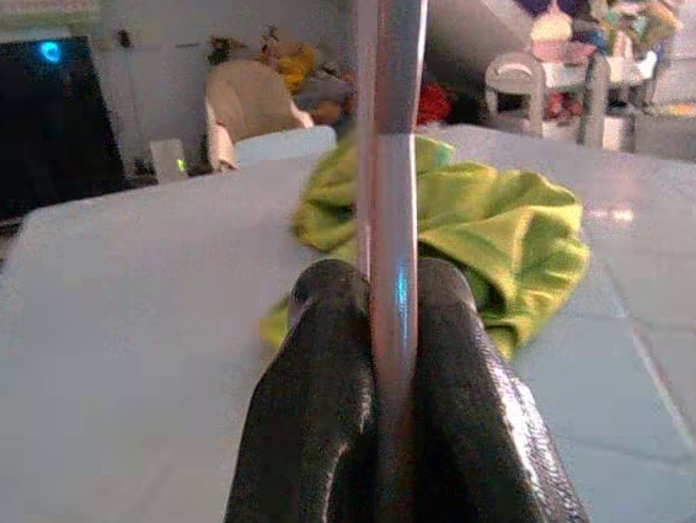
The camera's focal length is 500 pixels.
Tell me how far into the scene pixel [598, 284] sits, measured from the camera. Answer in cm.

34.1 centimeters.

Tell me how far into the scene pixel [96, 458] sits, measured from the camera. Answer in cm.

23.4 centimeters.

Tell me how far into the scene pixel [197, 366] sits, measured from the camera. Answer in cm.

29.5 centimeters.

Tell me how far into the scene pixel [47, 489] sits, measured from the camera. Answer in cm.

21.9 centimeters.

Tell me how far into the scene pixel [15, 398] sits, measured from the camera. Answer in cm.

28.2 centimeters.

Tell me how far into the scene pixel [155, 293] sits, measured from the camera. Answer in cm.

39.5 centimeters.

